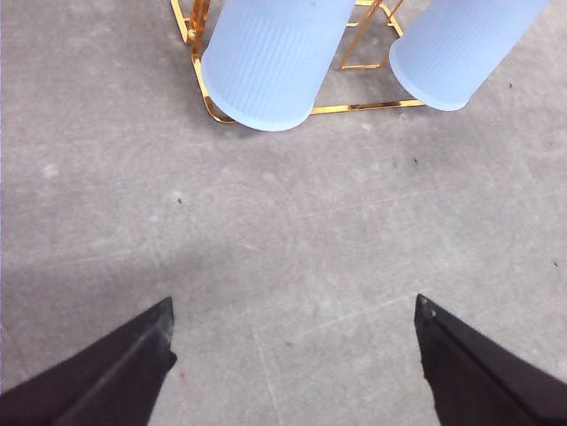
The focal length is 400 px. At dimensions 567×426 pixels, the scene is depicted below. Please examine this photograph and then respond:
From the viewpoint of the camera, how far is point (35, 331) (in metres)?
0.221

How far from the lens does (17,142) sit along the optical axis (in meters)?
0.255

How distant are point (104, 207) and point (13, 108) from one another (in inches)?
3.50

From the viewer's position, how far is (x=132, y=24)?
0.319 metres

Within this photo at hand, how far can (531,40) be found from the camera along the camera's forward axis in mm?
522

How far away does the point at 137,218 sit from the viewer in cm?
26.3

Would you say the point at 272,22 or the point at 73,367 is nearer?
the point at 73,367

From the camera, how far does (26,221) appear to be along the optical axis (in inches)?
9.43

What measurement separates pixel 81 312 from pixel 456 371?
211 mm

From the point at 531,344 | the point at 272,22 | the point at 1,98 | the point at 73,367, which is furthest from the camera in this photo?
the point at 531,344

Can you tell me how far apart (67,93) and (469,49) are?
0.958 ft

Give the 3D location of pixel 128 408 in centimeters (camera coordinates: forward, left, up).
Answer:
(9.4, 3.8, -4.5)

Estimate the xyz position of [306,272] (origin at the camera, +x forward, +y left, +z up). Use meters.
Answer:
(0.290, -0.008, -0.043)

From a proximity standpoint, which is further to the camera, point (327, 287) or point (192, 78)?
point (192, 78)

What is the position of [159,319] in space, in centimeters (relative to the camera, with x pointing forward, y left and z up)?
(10.7, 3.6, -2.8)

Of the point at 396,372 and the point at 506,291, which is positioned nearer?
the point at 396,372

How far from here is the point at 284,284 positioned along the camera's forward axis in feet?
0.921

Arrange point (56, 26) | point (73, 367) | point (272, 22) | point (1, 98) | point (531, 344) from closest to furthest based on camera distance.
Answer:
point (73, 367)
point (272, 22)
point (1, 98)
point (56, 26)
point (531, 344)

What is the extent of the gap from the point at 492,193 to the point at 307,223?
0.199 metres

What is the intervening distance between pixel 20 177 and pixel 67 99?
0.064 meters

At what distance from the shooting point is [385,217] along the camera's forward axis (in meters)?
0.333

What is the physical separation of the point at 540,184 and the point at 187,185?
0.356 m

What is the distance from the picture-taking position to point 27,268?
0.755ft
